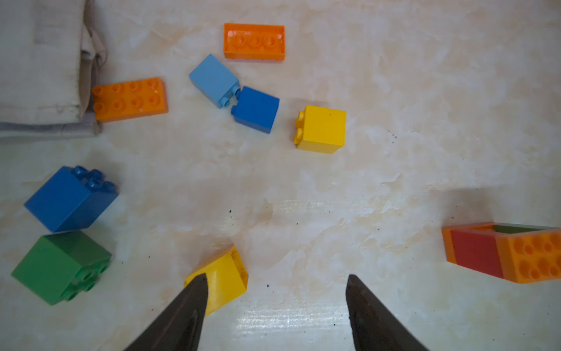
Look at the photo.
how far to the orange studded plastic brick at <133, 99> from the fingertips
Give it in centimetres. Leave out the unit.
20.2
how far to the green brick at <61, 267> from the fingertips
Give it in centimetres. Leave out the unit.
17.4
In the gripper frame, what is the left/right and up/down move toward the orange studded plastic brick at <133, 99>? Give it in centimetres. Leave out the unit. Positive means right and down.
-13.8, -6.1
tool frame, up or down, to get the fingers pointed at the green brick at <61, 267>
down
